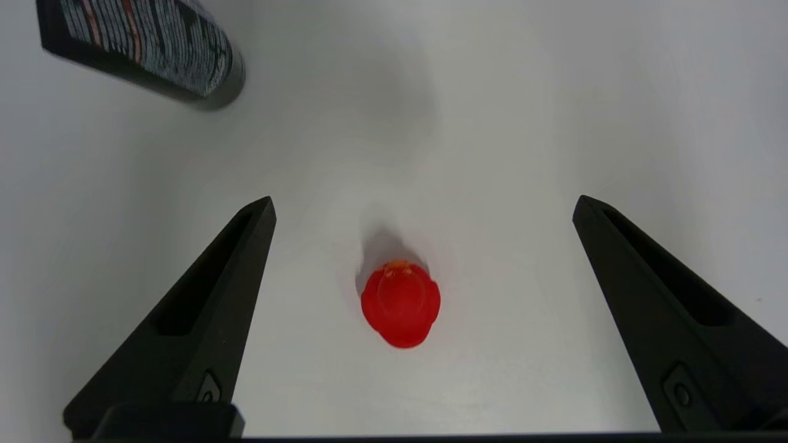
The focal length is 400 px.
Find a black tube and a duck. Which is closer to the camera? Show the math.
Black tube: at (142, 49), depth: about 14.3 cm
Duck: at (400, 303), depth: about 21.3 cm
Compare the depths: 14.3 < 21.3
Closer: black tube
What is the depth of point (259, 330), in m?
0.248
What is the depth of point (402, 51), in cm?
25.2
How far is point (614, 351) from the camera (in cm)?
26.4
